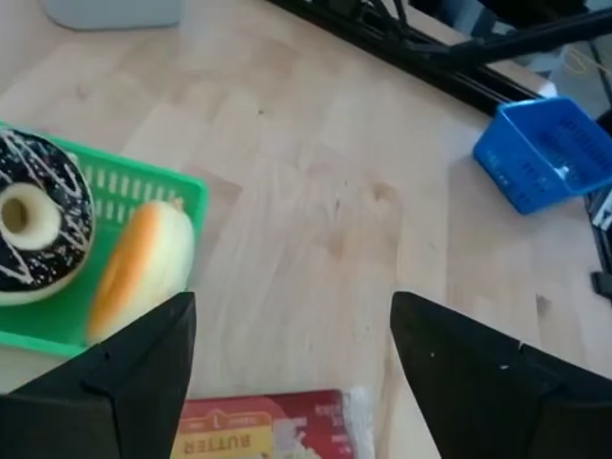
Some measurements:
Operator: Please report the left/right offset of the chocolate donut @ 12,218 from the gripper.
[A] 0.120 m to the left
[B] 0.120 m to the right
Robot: [A]
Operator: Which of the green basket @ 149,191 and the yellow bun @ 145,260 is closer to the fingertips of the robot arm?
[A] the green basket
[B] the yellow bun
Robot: [B]
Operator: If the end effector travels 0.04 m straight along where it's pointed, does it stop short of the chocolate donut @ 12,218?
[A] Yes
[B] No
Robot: [A]
